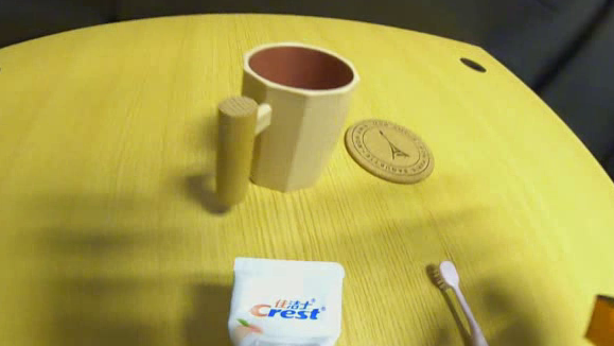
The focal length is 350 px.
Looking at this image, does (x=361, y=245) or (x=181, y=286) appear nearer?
(x=181, y=286)

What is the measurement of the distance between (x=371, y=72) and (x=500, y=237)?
0.28m

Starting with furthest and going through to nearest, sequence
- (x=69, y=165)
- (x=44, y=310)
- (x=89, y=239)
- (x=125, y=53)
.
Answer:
(x=125, y=53)
(x=69, y=165)
(x=89, y=239)
(x=44, y=310)

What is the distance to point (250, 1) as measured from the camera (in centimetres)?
49.7

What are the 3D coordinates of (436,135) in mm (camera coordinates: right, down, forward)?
(145, -52, 363)

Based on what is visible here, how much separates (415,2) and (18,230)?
67.4 centimetres

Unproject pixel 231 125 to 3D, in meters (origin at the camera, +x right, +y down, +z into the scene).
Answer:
(-0.038, -0.028, 0.172)

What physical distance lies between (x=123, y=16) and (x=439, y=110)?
50.8 cm

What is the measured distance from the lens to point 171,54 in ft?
1.28

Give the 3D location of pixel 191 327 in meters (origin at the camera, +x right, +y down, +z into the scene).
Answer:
(-0.070, 0.104, 0.177)

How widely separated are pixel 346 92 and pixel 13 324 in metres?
0.28

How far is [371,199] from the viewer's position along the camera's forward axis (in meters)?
0.28

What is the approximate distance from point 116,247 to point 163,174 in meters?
0.08

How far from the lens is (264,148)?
23.2 cm

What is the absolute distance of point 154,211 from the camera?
0.23 meters

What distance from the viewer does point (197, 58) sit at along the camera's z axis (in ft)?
1.27

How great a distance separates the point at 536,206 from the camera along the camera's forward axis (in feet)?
1.06

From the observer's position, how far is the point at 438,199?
0.970 ft

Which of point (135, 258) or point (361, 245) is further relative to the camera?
point (361, 245)

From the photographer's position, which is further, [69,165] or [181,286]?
[69,165]

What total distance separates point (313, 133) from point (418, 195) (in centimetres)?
12.7

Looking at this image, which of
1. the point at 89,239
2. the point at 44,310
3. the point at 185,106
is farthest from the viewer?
the point at 185,106

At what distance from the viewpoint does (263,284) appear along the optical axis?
13.3 centimetres
